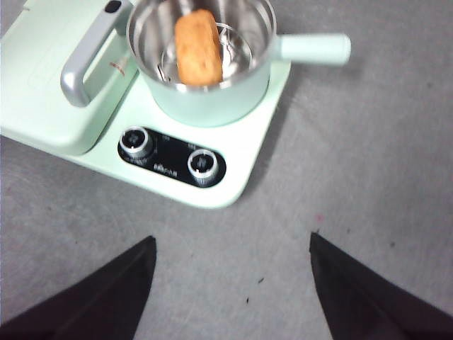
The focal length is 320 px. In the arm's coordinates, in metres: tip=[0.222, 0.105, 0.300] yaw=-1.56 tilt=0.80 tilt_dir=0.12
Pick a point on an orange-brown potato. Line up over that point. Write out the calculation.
Orange-brown potato: at (199, 48)
Spot straight below the gripper: (254, 292)
Gap right in the picture ≈ -0.049 m
Gap up in the picture ≈ 0.224 m
Picture right, in the arm's axes = (cos(yaw), sin(yaw)) = (cos(-1.56), sin(-1.56)) = (0.011, -1.000)
Picture up, in the arm's axes = (-sin(yaw), cos(yaw)) = (1.000, 0.011)
Move = gap right × picture right + gap up × picture up = -0.049 × (0.011, -1.000) + 0.224 × (1.000, 0.011) = (0.223, 0.051) m
Target = tip + move = (0.222, 0.105) + (0.223, 0.051) = (0.445, 0.156) m
Length of the move = √(0.223² + 0.051²) = 0.229 m
Lined up to begin with (within 0.02 m)? 0.229 ≥ 0.02, so no
